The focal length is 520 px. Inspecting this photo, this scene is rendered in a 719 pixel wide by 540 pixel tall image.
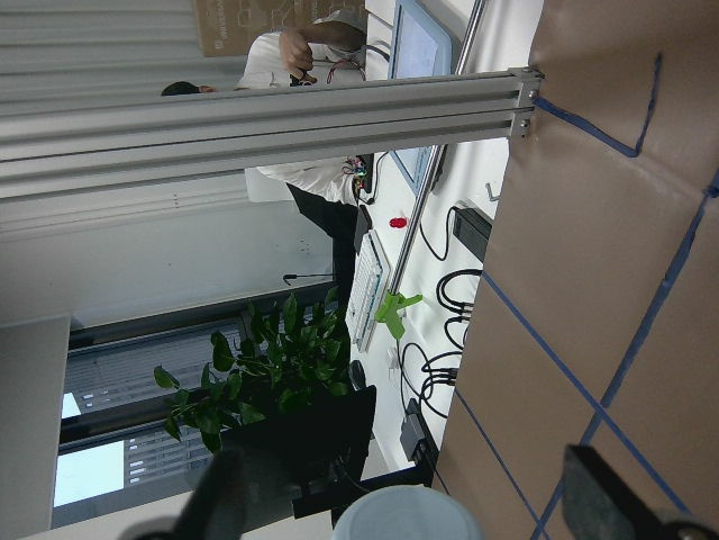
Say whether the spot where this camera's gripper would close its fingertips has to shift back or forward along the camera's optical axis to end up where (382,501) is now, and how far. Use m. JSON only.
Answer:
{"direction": "forward", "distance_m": 0.035}

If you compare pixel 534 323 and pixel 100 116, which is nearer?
pixel 100 116

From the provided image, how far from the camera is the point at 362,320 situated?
1.445 m

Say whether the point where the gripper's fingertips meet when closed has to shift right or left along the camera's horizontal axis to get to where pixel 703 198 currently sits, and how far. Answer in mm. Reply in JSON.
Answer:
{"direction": "right", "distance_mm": 241}

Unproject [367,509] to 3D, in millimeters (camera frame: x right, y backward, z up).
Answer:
(2, -192, -88)

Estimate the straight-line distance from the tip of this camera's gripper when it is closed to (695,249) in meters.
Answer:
0.349

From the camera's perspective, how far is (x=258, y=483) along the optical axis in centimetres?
111.2

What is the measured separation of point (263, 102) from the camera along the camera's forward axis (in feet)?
1.451

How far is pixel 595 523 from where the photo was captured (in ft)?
0.405

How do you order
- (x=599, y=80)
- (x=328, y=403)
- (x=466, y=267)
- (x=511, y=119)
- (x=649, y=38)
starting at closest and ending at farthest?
(x=649, y=38) < (x=599, y=80) < (x=511, y=119) < (x=466, y=267) < (x=328, y=403)

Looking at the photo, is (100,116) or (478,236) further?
(478,236)

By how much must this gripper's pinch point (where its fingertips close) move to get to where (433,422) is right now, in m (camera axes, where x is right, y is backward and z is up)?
(0.146, -1.000, -0.280)

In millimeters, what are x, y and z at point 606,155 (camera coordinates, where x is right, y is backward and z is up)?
(217, -465, 102)

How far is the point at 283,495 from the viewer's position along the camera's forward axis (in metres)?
1.183

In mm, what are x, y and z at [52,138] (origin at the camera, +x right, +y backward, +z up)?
(-239, -402, 101)

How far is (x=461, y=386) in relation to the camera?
83.3 cm

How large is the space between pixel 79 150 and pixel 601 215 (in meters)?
0.453

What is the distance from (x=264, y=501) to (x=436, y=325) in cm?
56.1

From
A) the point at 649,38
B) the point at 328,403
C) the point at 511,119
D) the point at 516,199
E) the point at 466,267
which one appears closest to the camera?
the point at 649,38

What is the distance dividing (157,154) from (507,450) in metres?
0.589

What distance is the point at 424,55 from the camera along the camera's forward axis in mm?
836

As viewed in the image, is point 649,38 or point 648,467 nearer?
point 649,38

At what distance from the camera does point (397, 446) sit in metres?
1.439

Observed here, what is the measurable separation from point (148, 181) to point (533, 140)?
1.254ft

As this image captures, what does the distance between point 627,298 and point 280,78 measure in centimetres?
125.5

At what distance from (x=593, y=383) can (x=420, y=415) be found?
71.0 cm

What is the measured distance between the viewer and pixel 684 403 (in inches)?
17.04
